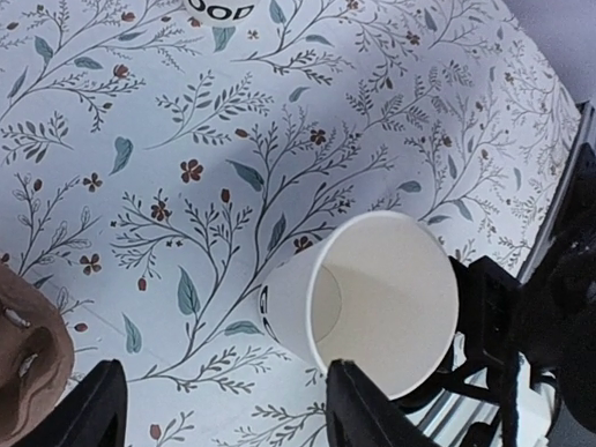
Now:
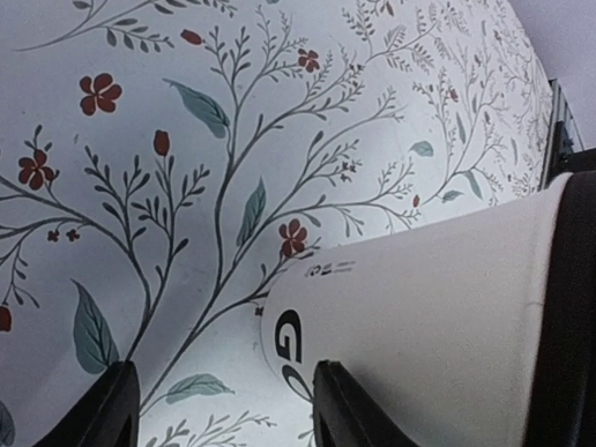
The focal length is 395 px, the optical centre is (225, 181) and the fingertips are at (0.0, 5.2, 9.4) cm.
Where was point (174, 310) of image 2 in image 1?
[231, 283]
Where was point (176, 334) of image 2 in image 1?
[231, 297]
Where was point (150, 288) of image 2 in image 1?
[218, 271]
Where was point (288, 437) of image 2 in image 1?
[298, 369]
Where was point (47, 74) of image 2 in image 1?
[162, 161]
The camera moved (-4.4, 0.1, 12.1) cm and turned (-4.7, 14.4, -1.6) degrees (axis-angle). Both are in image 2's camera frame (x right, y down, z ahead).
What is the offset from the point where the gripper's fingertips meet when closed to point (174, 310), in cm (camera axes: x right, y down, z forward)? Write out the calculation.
In image 1: (231, 283)
Lens distortion: small
Without the rotation = (231, 283) rotated by (4.7, -14.4, 1.6) degrees = (128, 250)
Disparity in y = 250 − 310 = -60 px
Pixels from centre = 250 − 181 = 69 px
Depth = (focal length × move down − pixels from centre × move ahead) ÷ disparity = (395 × 0.1 − 69 × 12.1) ÷ (-60) = (39.5 − 834.9) ÷ (-60) = -795.4 ÷ (-60) = 13.3 cm
Right of the camera ≈ -1.8 cm
Down from the camera ≈ 4.5 cm
Offset = (right, down, depth) − fingertips = (-1.8, 4.5, 13.3) − (0.0, 5.2, 9.4) = (-1.8, -0.7, 3.9) cm
Is that point where the fingertips would close? no
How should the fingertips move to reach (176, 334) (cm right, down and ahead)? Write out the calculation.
In image 1: (231, 297)
Lens distortion: small
Without the rotation = (231, 297) rotated by (4.7, -14.4, 1.6) degrees = (128, 264)
Disparity in y = 264 − 334 = -70 px
Pixels from centre = 264 − 181 = 83 px
Depth = (focal length × move down − pixels from centre × move ahead) ÷ disparity = (395 × 0.1 − 83 × 12.1) ÷ (-70) = (39.5 − 1004.3) ÷ (-70) = -964.8 ÷ (-70) = 13.8 cm
Right of the camera ≈ -1.8 cm
Down from the camera ≈ 5.6 cm
Offset = (right, down, depth) − fingertips = (-1.8, 5.6, 13.8) − (0.0, 5.2, 9.4) = (-1.8, 0.4, 4.4) cm
Is that point where the fingertips would close? no
